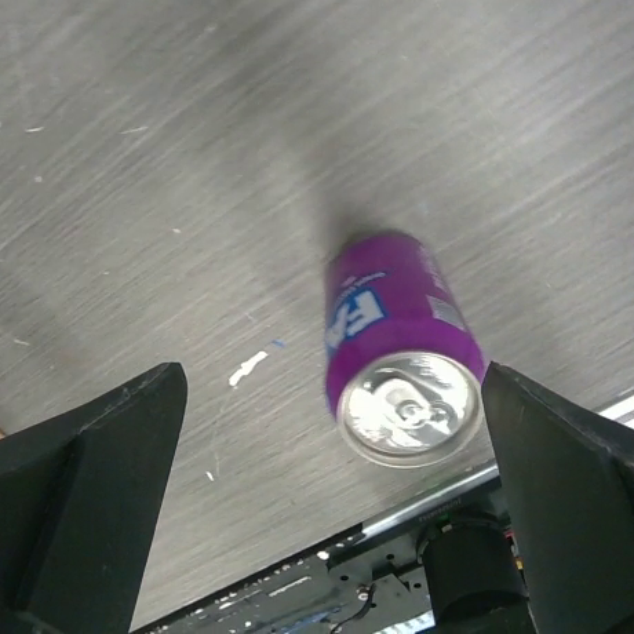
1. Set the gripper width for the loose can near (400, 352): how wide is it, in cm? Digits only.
5.9
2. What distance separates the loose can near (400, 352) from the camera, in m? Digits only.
0.192
